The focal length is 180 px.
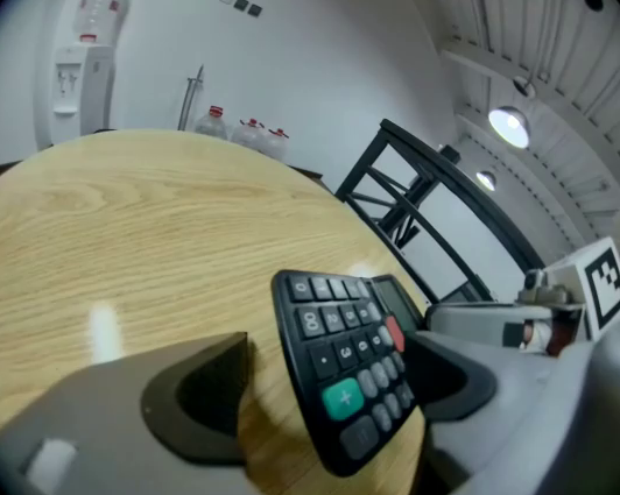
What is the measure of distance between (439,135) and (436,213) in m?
2.46

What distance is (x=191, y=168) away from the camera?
188 millimetres

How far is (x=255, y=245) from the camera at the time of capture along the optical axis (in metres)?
0.15

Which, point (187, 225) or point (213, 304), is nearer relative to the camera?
point (213, 304)

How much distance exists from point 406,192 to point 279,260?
156.0 cm

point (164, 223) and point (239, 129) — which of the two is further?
point (239, 129)

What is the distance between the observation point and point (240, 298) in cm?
11.1

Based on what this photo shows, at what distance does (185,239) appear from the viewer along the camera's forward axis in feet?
0.39

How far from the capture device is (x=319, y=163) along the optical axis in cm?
237.8

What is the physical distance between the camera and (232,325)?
0.10 metres

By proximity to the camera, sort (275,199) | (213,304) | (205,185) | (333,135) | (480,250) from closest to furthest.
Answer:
1. (213,304)
2. (205,185)
3. (275,199)
4. (333,135)
5. (480,250)

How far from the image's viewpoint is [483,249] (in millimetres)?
3909

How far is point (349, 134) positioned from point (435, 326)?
2.68 meters

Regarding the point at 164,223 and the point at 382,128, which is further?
the point at 382,128

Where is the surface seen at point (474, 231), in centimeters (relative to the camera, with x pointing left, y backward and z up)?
(-499.5, -405.0, 55.9)

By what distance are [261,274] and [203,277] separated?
0.04m

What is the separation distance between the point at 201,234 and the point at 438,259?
17.314ft

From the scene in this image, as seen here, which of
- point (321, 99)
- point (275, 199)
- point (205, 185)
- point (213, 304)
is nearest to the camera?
point (213, 304)

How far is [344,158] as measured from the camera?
2.54 m

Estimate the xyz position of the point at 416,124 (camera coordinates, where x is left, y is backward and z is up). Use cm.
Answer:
(-197.4, -260.8, 239.3)

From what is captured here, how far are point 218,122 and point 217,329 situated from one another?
168.6cm

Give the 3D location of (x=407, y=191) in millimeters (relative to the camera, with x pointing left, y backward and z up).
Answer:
(-826, -1340, 490)

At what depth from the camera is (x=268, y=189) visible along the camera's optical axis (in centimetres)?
24.5
